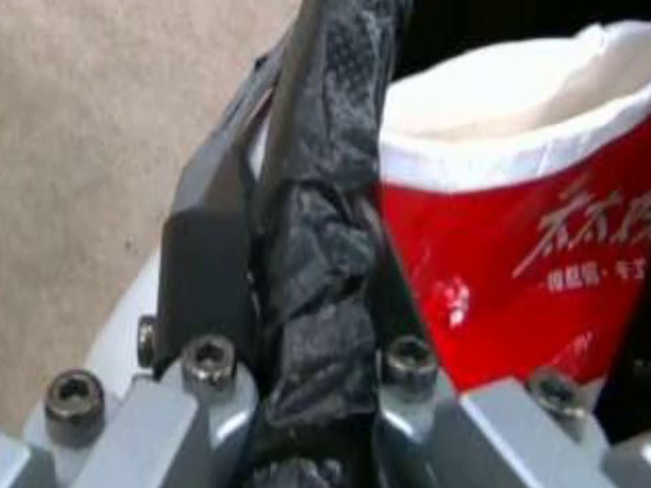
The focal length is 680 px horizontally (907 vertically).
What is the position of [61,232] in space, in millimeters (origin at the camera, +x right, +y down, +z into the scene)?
(-283, -9, 684)

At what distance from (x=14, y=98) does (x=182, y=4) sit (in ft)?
1.190

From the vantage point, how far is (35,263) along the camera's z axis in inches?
25.45

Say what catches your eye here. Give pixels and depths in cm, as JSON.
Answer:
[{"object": "red-white paper cup", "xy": [562, 215], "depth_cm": 13.7}]

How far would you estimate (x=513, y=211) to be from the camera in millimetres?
129

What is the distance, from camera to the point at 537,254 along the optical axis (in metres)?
0.142

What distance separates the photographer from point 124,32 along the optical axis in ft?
2.945

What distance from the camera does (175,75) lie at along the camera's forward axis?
3.047ft

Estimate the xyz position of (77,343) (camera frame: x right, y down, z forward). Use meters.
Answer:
(-0.247, 0.076, 0.643)

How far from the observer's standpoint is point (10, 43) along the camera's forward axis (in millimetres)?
745

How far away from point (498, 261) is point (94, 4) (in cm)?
85.7

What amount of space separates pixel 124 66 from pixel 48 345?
0.353 meters

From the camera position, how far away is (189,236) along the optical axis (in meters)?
0.104

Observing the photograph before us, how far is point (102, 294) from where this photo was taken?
687 mm

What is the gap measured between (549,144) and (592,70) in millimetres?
15
